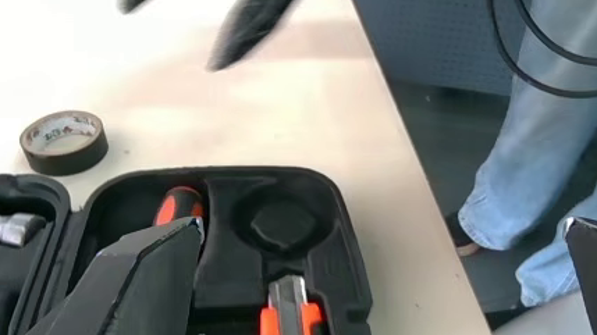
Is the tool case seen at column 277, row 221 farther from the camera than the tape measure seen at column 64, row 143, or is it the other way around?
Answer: tape measure
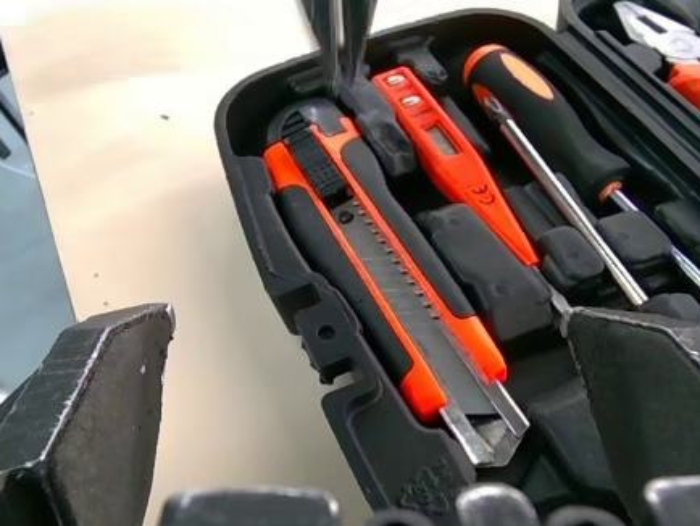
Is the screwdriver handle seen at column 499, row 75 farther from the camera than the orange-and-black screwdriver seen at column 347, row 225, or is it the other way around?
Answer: screwdriver handle
